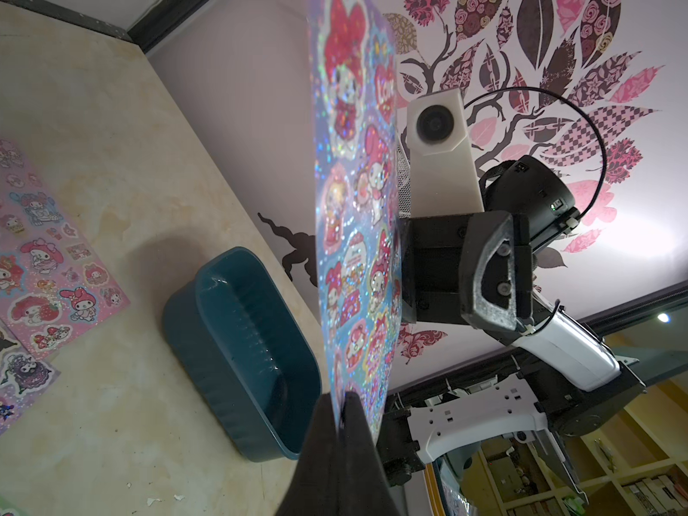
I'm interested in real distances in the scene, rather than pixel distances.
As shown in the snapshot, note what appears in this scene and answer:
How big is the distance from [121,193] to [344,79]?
371 millimetres

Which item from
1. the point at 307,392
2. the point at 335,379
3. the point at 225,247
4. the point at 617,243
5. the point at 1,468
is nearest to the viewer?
the point at 335,379

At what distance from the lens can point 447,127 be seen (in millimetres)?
173

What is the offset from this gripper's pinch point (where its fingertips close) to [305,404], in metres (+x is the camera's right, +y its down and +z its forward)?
(-0.053, 0.152, 0.329)

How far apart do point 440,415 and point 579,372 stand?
208mm

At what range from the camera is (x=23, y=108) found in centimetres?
26.1

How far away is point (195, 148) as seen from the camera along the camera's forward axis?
51.3 centimetres

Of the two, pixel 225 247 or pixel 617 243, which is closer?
pixel 225 247

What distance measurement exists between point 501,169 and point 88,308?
37.9 cm

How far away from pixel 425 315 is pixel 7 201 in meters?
0.34

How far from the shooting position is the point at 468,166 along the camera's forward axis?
18.6 centimetres

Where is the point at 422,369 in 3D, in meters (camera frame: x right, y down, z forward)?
(0.233, 0.308, 0.882)

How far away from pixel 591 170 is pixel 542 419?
522mm

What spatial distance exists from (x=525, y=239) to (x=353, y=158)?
150mm

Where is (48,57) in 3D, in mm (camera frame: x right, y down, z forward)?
(-337, -214, 307)

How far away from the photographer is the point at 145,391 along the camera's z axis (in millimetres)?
269

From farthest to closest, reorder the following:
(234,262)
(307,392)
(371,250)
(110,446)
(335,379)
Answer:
(307,392) > (234,262) > (110,446) > (371,250) > (335,379)

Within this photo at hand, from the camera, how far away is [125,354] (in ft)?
0.87

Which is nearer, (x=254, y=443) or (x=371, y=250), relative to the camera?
(x=371, y=250)

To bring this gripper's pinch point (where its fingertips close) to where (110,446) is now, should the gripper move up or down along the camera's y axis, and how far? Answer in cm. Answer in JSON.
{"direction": "down", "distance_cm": 9.3}

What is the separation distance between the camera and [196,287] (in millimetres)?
287

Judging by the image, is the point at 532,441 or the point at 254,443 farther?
the point at 532,441

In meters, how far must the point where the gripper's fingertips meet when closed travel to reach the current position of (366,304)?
0.04

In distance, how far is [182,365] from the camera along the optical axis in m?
0.31

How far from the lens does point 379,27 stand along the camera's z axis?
8.6 centimetres

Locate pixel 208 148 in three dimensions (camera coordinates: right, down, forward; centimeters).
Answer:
(-29.8, -22.6, 61.4)

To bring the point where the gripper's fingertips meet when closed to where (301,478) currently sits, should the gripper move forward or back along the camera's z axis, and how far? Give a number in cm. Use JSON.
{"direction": "back", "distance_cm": 3.4}
